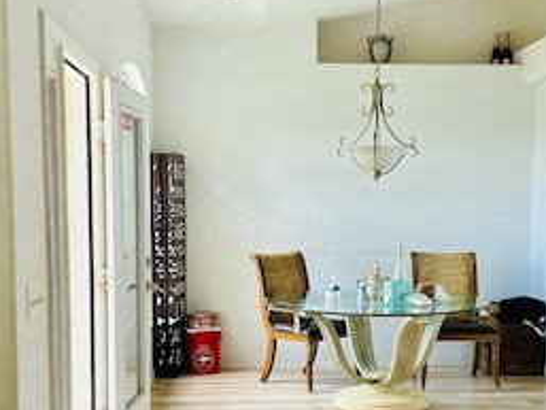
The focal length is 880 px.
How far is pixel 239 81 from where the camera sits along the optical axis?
292 inches

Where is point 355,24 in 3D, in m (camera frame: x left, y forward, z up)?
(-0.71, 7.61, 1.52)

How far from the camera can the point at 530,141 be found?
736 cm

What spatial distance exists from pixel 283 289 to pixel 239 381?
0.79 metres

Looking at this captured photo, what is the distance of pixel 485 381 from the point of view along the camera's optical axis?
670cm

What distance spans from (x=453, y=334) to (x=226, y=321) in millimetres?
2006

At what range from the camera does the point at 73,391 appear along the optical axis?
13.9ft

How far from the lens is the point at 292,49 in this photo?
7419mm

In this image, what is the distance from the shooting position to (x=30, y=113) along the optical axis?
115 inches

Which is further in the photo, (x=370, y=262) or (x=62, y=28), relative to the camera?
(x=370, y=262)

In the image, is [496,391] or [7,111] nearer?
[7,111]

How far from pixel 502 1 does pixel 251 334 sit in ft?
11.6

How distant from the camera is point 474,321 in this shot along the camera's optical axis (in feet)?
21.4

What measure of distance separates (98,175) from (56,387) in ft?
4.29

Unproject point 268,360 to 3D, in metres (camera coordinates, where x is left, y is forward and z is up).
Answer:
(0.03, 6.59, -1.18)

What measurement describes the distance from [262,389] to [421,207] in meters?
2.12

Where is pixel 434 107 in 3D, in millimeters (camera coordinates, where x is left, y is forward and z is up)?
(-1347, 7339, 802)

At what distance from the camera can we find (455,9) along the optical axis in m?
7.60

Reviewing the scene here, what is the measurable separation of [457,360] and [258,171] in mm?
2311

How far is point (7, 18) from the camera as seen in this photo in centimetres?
267

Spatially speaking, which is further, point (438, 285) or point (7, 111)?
point (438, 285)

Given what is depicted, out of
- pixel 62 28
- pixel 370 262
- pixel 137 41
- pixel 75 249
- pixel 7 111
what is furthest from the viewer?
pixel 370 262

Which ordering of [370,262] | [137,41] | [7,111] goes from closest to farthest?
[7,111] < [137,41] < [370,262]
